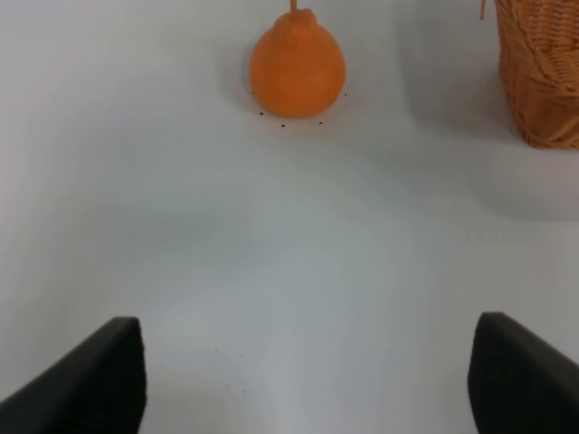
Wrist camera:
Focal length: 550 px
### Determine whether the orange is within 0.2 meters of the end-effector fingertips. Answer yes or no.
no

